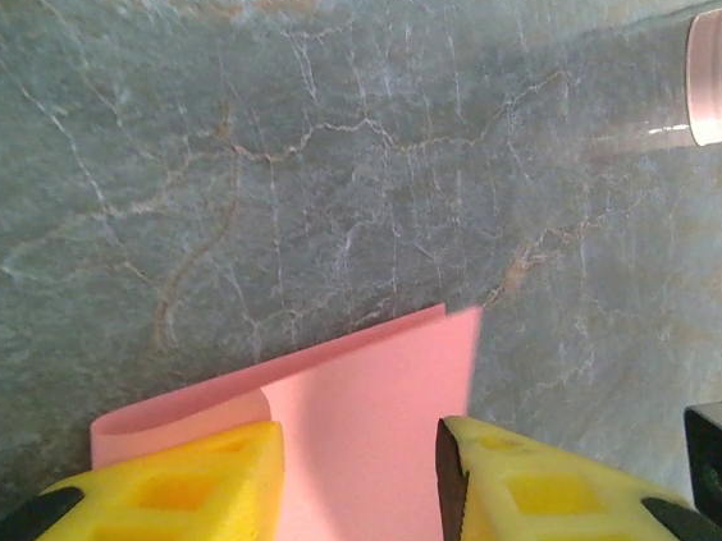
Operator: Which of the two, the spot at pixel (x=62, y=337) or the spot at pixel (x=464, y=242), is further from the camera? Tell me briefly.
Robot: Looks like the spot at pixel (x=464, y=242).
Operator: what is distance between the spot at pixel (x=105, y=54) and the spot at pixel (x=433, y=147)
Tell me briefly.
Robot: About 8.7 cm apart.
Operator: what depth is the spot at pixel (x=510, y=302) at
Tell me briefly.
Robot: 17.4 cm.
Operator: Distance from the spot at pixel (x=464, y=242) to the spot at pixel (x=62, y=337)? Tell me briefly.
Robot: About 11.0 cm.
